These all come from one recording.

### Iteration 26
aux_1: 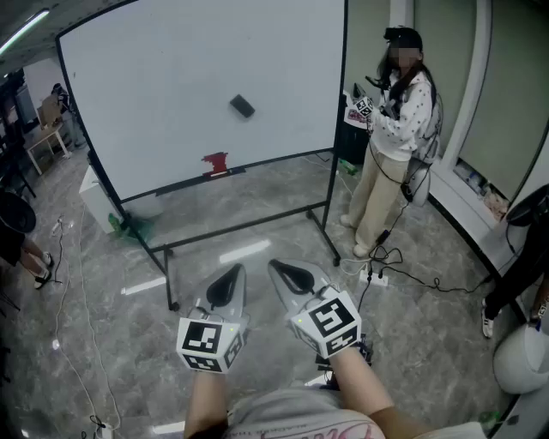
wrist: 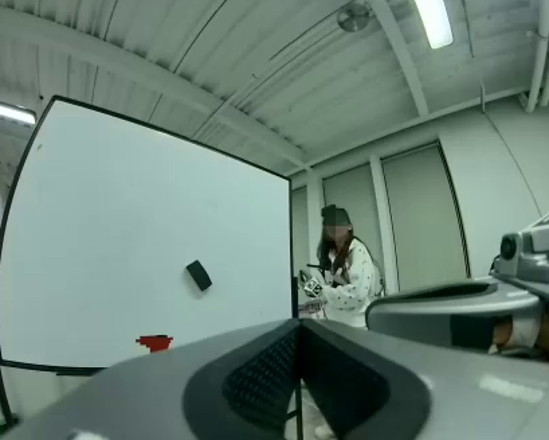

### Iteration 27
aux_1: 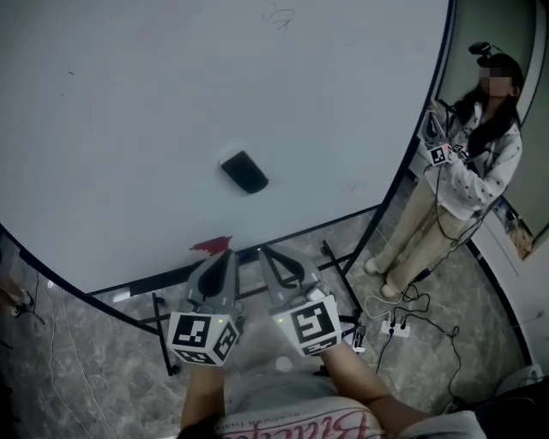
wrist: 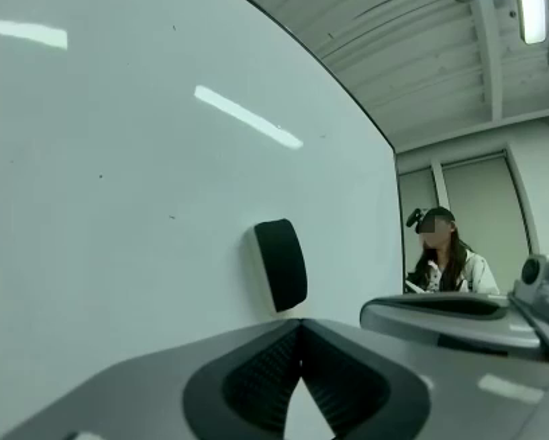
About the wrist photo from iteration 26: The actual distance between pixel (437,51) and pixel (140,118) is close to 307 cm.
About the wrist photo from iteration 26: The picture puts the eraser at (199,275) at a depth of 69 cm.
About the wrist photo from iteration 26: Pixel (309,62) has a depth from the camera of 146 cm.
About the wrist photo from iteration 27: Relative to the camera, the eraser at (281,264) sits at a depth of 23 cm.
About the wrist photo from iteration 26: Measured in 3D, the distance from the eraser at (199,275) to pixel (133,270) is 22 cm.
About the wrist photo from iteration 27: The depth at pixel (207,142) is 23 cm.
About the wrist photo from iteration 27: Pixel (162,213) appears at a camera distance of 19 cm.
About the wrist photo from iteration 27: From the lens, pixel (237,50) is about 28 cm away.
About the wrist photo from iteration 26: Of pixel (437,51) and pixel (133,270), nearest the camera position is pixel (133,270).
